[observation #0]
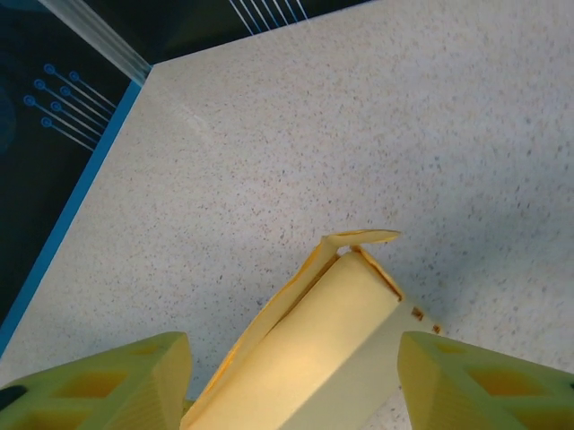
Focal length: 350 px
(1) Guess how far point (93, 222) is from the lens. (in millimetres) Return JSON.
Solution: {"estimate_mm": 589}
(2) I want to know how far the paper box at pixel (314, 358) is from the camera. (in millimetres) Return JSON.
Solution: {"estimate_mm": 165}
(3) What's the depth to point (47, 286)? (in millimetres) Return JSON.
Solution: {"estimate_mm": 577}
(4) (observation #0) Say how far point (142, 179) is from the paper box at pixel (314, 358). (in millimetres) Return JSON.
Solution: {"estimate_mm": 493}
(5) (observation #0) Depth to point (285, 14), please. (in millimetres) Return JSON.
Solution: {"estimate_mm": 557}
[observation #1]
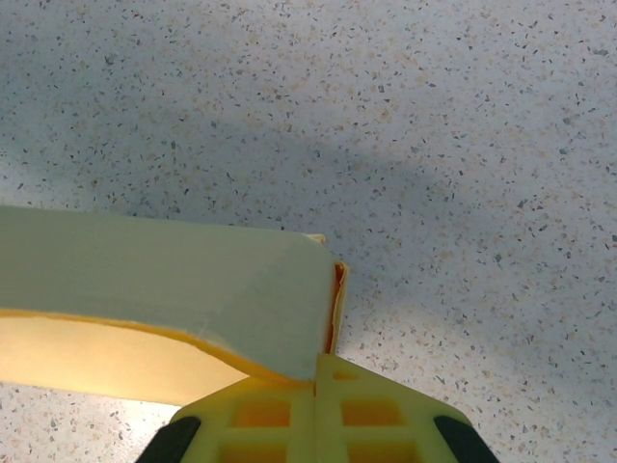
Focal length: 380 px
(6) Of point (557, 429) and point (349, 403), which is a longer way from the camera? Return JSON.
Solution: {"estimate": "point (557, 429)"}
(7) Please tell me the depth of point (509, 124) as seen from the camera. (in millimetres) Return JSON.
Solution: {"estimate_mm": 204}
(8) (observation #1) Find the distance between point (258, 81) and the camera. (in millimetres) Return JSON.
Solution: {"estimate_mm": 221}
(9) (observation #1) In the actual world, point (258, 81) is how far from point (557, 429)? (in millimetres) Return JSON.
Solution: {"estimate_mm": 240}
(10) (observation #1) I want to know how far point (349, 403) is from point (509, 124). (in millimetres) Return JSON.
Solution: {"estimate_mm": 190}
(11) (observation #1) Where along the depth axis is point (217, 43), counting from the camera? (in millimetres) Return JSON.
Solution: {"estimate_mm": 227}
